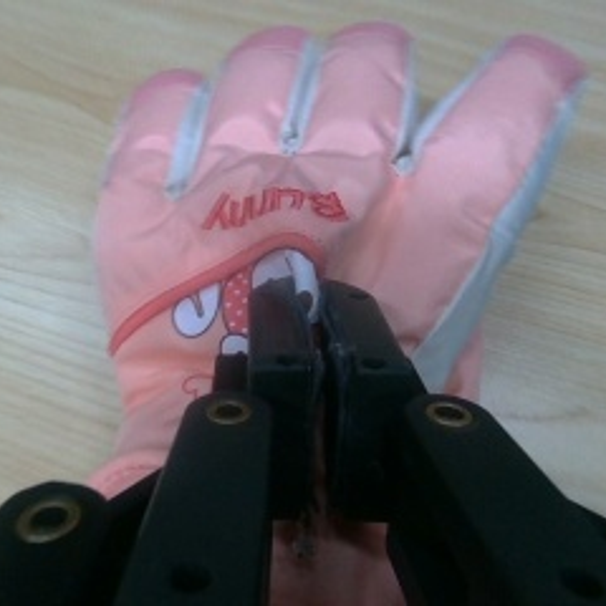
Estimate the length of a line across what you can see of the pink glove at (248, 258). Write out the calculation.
Real size ≈ 10.0 cm
Edges: (96, 255), (503, 263)
Size in pixels = √((503 − 96)² + (263 − 255)²) = 407 px
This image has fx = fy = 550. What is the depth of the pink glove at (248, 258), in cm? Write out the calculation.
Distance = focal length × real size / size in pixels = 550 × 10.0 / 407 = 13.5 cm
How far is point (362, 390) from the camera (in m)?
0.077
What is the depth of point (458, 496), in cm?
5.7
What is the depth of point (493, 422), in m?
0.071
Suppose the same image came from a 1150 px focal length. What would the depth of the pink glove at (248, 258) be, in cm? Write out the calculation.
Distance = focal length × real size / size in pixels = 1150 × 10.0 / 407 = 28.3 cm
